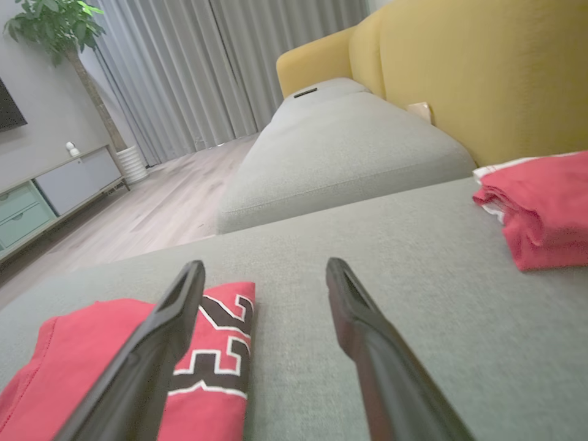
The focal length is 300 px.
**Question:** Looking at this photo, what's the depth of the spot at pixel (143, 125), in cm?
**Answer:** 385

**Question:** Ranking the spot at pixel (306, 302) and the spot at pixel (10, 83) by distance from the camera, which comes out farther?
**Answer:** spot at pixel (10, 83)

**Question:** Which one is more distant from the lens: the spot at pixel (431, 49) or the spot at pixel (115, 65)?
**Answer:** spot at pixel (115, 65)

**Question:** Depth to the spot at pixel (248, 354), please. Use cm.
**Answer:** 20

